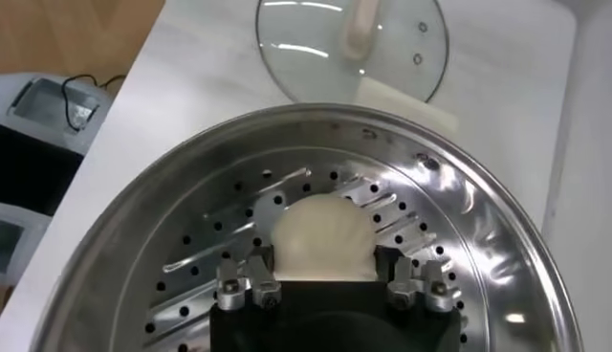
Next, the distance between the baozi near (318, 237) and the spot at pixel (69, 133). Report lengths in mm. Leave out the unit.

977

Tell me the distance from the viewpoint to the baozi near (318, 237). Report lengths in mm. Leave out the unit.

223

how far away is the spot at pixel (69, 133) from the camera in this shot
Report lengths in mm. Leave out the unit.

889

Find the distance between the spot at pixel (182, 169) and the camera. Report lengths in mm. Leave out the unit.

243

Depth estimate for the spot at pixel (437, 334), please. Report lengths in mm. Leave out the unit.

133

Which one is farther, camera-wise: the spot at pixel (270, 100) or the spot at pixel (75, 21)?

spot at pixel (75, 21)

